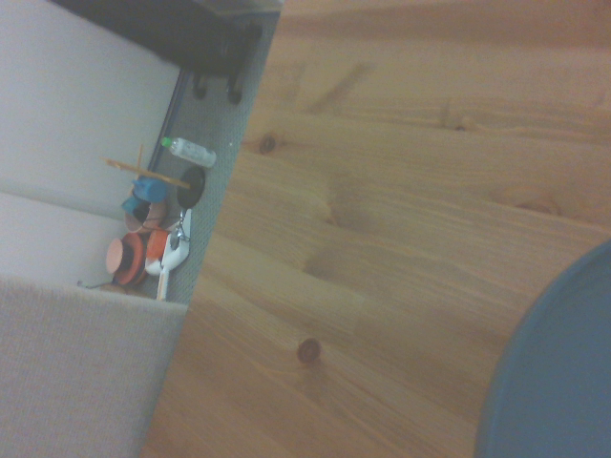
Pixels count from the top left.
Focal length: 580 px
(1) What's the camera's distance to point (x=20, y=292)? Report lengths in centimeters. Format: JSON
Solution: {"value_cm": 54.9}
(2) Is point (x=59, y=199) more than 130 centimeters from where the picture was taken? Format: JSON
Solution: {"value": true}
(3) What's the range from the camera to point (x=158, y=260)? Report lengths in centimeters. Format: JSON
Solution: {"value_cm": 218.9}
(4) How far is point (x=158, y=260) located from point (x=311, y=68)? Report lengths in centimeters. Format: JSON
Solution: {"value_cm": 172.6}
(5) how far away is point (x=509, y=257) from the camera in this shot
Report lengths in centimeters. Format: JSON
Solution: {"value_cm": 38.5}
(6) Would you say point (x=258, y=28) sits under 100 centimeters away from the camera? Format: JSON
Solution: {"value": false}
